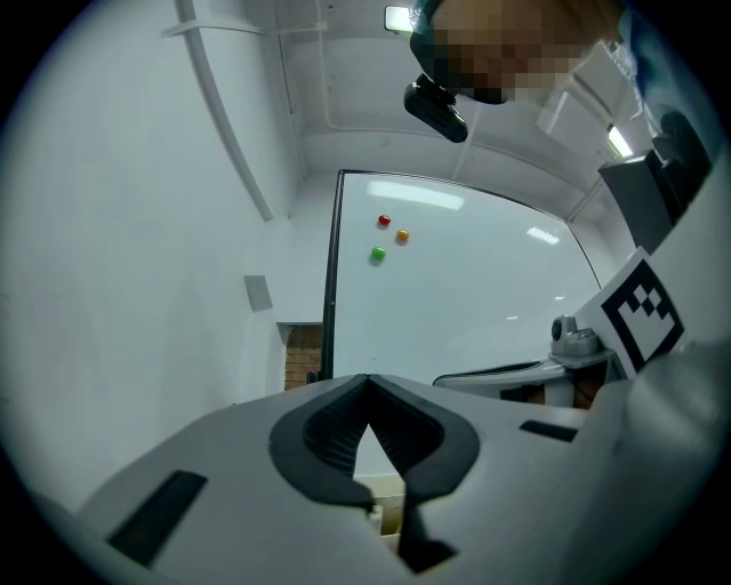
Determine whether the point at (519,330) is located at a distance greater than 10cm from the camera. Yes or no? Yes
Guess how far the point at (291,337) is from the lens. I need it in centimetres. I'd estimate 103.1cm.
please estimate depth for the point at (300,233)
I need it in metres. It's roughly 1.227m from the lens.
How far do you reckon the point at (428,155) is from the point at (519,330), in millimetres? About 1932mm.
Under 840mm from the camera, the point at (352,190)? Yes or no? Yes
